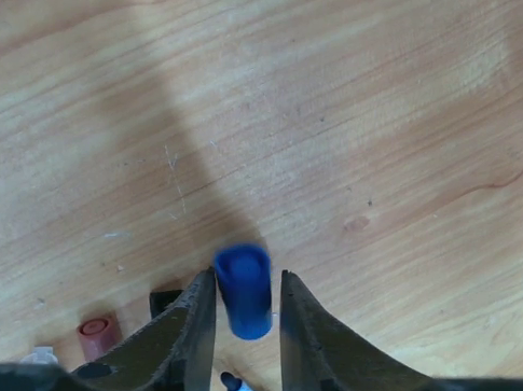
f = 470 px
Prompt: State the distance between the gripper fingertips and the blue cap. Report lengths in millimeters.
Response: About 12 mm.

